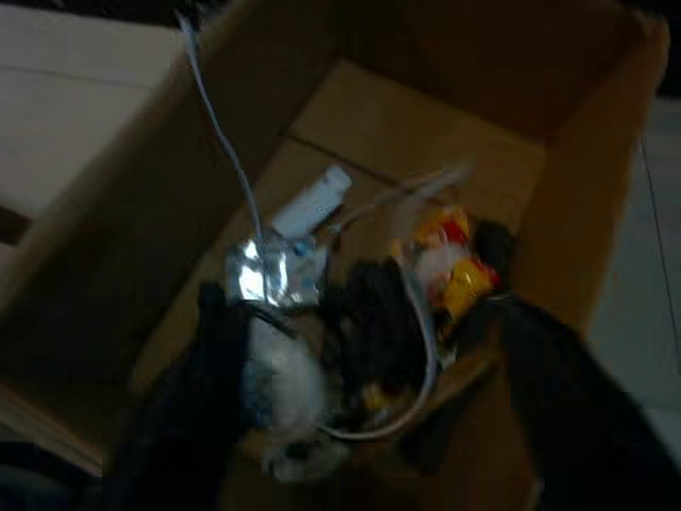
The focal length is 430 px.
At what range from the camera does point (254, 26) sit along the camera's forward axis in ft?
1.014

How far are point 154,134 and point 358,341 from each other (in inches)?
7.47

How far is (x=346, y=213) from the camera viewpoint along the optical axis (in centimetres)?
38.7

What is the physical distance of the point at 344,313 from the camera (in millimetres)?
317

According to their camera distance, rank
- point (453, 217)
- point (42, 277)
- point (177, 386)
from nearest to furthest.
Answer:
point (177, 386)
point (42, 277)
point (453, 217)

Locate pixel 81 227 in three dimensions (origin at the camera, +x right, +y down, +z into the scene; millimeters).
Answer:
(-146, -14, 245)

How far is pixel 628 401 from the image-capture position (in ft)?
0.228

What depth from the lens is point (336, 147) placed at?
41.6cm

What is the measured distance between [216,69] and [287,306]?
0.582 feet

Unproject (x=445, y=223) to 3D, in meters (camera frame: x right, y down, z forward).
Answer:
(0.083, -0.022, 0.334)

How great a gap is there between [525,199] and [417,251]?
132 mm

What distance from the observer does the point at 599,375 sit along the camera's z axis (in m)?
0.072

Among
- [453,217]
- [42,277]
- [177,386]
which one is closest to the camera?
[177,386]

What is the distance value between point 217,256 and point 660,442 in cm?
34.5

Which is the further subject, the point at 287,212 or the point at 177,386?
the point at 287,212

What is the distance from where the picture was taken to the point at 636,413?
0.068 metres

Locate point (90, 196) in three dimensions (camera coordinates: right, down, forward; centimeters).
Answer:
(-14.0, -3.2, 24.4)

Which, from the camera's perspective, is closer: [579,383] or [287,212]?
[579,383]

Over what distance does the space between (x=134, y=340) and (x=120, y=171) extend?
14.0cm

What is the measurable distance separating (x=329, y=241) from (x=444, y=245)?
10.1 centimetres

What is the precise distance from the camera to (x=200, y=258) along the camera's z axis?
36.3cm

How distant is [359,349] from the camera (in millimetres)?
301
